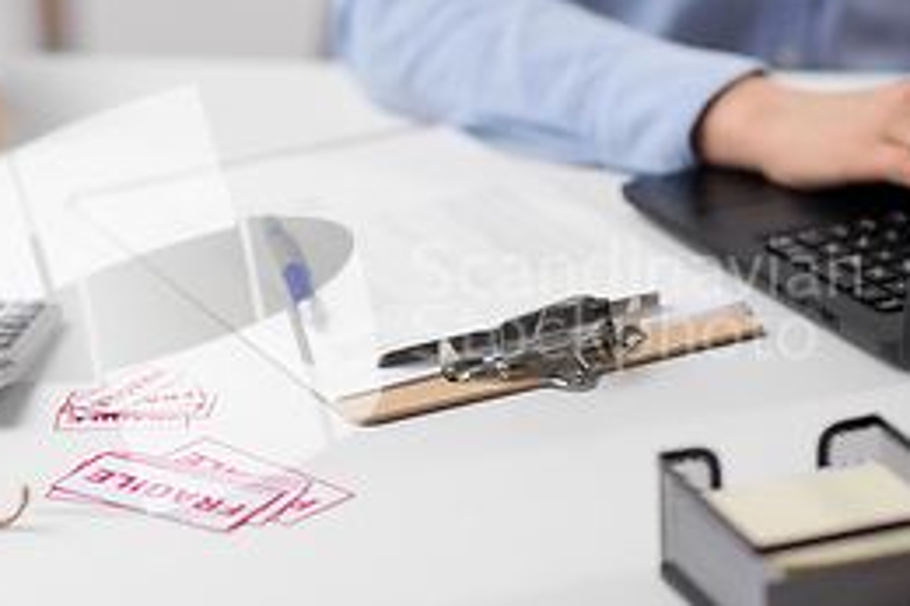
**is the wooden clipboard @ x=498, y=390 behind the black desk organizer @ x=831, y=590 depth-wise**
Yes.

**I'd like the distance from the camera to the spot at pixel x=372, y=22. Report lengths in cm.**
Close to 172.7 centimeters.

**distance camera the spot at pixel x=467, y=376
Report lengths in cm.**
It's roughly 127.1 centimeters from the lens.

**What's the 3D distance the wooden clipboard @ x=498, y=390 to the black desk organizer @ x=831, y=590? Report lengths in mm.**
Around 267 millimeters, point to point.

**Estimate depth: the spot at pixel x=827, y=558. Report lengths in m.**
The camera is 1.033 meters from the spot at pixel x=827, y=558.

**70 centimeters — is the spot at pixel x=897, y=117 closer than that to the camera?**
No.

